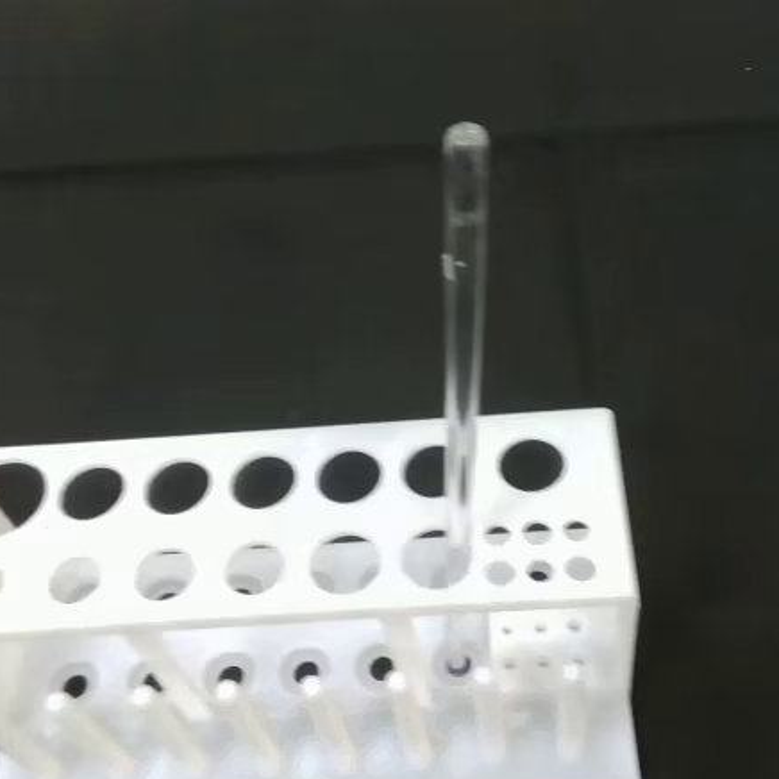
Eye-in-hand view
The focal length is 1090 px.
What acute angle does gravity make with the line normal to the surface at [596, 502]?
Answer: 1 deg
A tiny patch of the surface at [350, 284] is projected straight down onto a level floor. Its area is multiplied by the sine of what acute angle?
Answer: 90 deg
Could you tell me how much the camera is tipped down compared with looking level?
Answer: 51 deg
